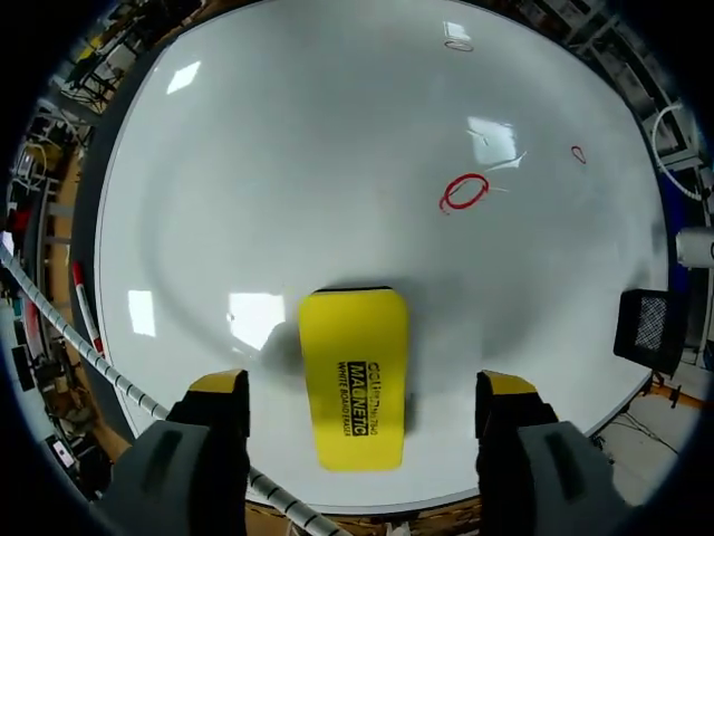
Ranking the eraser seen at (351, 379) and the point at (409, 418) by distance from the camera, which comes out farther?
The point at (409, 418)
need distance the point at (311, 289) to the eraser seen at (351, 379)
5.3cm
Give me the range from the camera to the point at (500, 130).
12.8cm
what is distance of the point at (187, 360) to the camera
12.6cm
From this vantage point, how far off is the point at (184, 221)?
12.5cm
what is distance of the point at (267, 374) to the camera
12.7cm
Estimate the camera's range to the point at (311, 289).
12.7cm
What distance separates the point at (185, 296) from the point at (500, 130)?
25.2cm
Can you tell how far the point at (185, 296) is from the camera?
12.6cm
